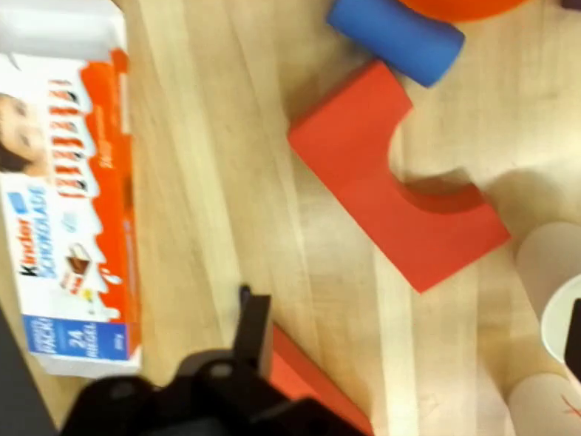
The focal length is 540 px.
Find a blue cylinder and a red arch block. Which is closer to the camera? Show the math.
Blue cylinder: at (414, 41), depth ~ 31.0 cm
Red arch block: at (434, 232), depth ~ 36.4 cm
Compare the depths: 31.0 < 36.4
Closer: blue cylinder
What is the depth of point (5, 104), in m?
0.339
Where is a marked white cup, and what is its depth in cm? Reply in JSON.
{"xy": [555, 417], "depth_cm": 42.4}
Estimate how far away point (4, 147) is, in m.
0.351
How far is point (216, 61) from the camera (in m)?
0.354
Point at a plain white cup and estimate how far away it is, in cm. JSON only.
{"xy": [572, 270], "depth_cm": 33.3}
